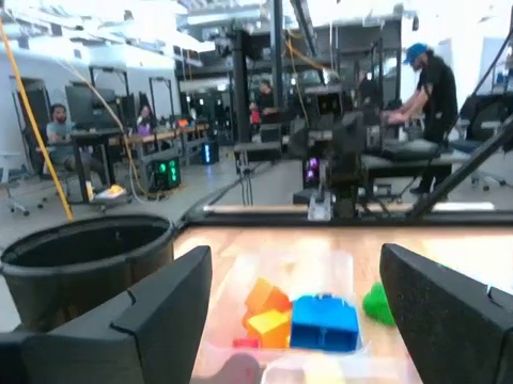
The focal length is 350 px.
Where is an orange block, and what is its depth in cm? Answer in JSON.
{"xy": [265, 299], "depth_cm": 39.8}
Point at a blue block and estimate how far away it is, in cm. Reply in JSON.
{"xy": [325, 325], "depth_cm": 31.8}
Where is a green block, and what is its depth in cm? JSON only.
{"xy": [374, 303], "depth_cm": 42.5}
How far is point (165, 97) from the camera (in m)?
4.998
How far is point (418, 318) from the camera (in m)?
0.085
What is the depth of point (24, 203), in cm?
433.5
